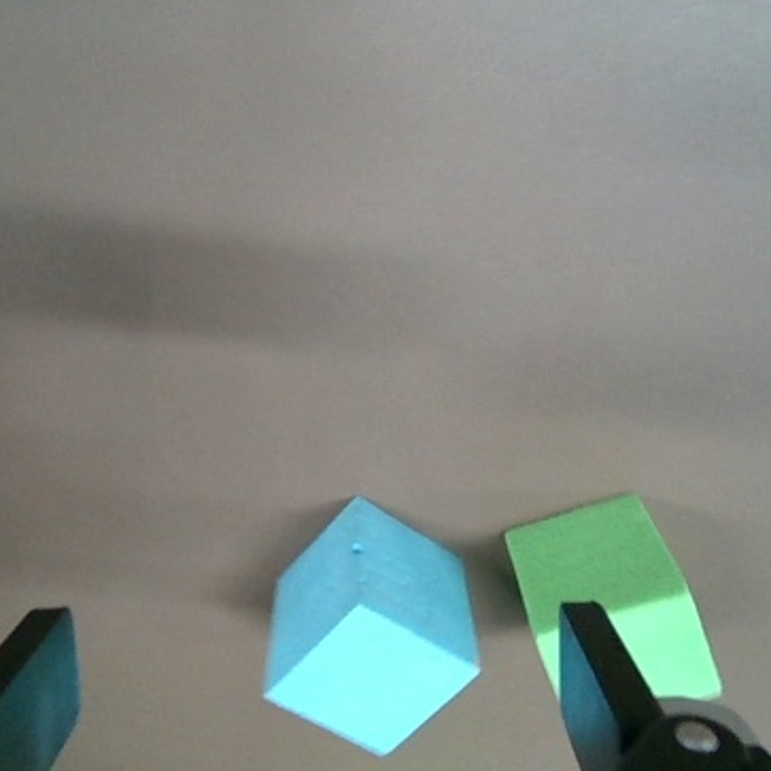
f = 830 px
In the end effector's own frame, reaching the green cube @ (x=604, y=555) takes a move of 4.0in right, 2.1in down and 6.0in forward.
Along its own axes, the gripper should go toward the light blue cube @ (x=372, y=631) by 0.4in right and 2.7in down.
